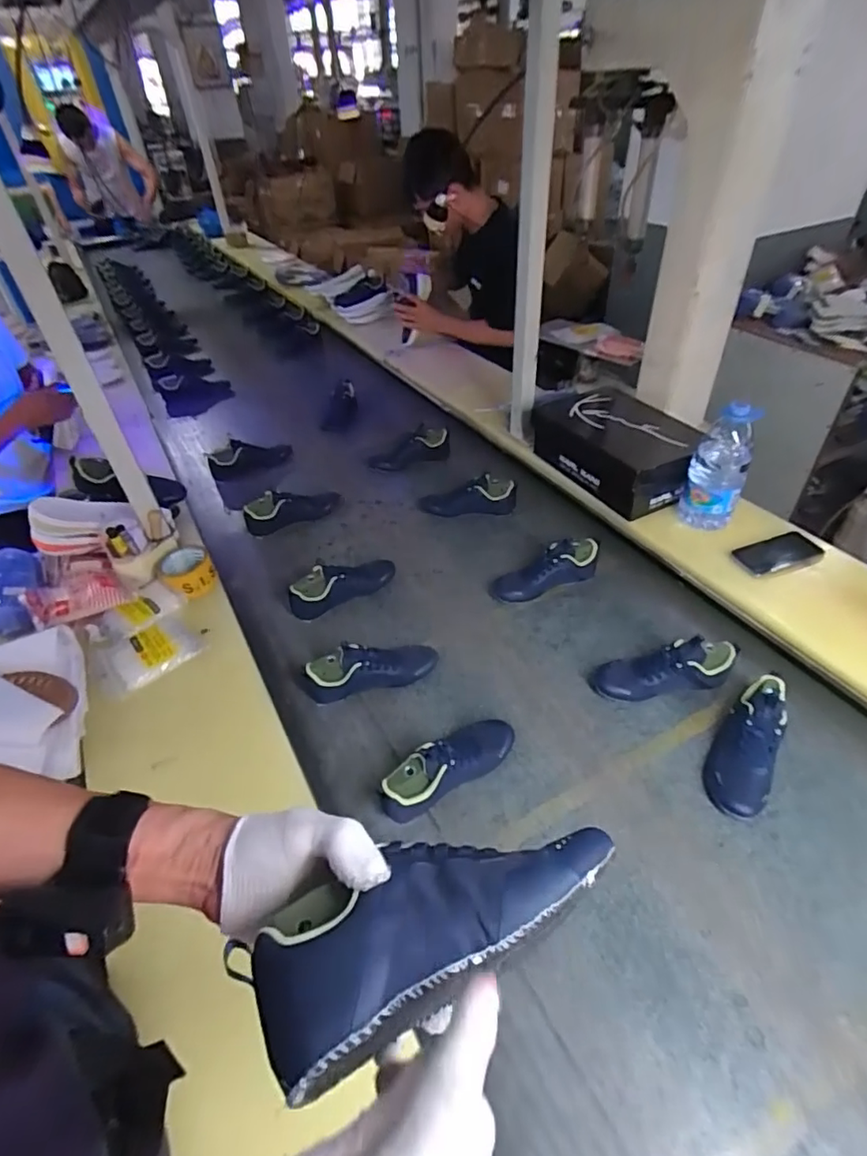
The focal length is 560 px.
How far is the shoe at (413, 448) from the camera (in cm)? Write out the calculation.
Edge pixels: (367, 460), (449, 438)
Physical size across the view ≈ 21.9 cm
Size in the image = √((449 − 367)² + (460 − 438)²) = 85 px
Depth = focal length × physical size ÷ size in the image = 560 × 21.9 ÷ 85 = 144.3 cm
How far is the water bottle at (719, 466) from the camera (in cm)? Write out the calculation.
Edge pixels: (738, 401), (701, 529)
Physical size across the view ≈ 25.3 cm
Size in the image = √((738 − 701)² + (529 − 401)²) = 133 px
Depth = focal length × physical size ÷ size in the image = 560 × 25.3 ÷ 133 = 106.5 cm
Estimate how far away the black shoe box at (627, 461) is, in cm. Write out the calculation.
Edge pixels: (534, 408), (684, 486)
Physical size across the view ≈ 37.5 cm
Size in the image = √((684 − 534)² + (486 − 408)²) = 169 px
Depth = focal length × physical size ÷ size in the image = 560 × 37.5 ÷ 169 = 124.3 cm
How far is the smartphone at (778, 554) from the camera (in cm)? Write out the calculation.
Edge pixels: (739, 566), (816, 543)
Physical size across the view ≈ 14.9 cm
Size in the image = √((816 − 739)² + (566 − 543)²) = 80 px
Depth = focal length × physical size ÷ size in the image = 560 × 14.9 ÷ 80 = 104.3 cm
